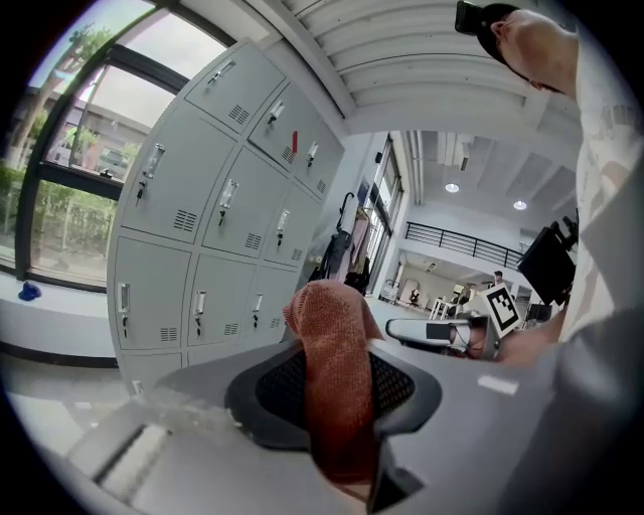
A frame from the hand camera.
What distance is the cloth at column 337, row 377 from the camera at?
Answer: 7.1 centimeters, roughly.
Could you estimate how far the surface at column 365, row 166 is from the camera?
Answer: Its depth is about 179.0 centimeters.
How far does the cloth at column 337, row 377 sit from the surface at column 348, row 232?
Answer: Close to 156.2 centimeters.
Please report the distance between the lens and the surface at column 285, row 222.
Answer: The depth is 78.2 centimeters.
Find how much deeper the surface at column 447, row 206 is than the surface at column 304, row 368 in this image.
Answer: About 305.6 centimeters further away.
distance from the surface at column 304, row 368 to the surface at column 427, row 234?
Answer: They're about 422.4 centimeters apart.
